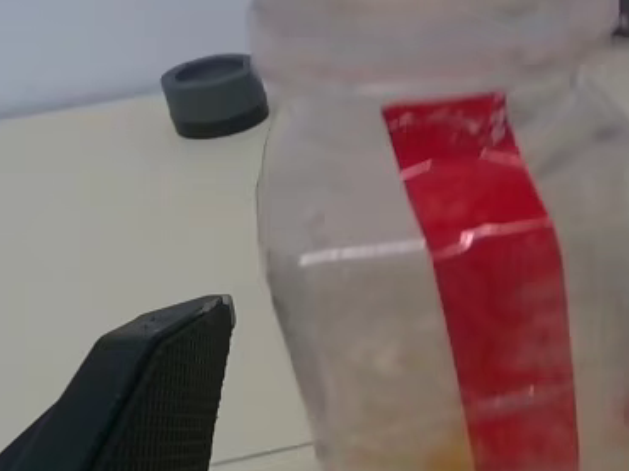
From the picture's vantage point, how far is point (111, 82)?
54.2 cm

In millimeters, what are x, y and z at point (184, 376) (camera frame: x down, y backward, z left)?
(17, -82, 15)

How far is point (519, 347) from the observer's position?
0.081m

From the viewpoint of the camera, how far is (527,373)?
82mm

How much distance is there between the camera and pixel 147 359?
75 millimetres

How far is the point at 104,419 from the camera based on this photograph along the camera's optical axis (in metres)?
0.066

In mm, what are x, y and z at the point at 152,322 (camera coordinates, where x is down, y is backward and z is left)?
(11, -86, 20)

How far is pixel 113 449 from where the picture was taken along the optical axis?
0.213 ft

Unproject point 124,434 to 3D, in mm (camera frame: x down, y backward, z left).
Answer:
(19, -67, 18)

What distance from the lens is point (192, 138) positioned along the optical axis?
44.1cm

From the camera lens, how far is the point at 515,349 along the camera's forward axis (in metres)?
0.081

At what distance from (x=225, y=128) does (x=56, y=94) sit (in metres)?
0.187

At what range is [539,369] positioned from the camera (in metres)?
0.083
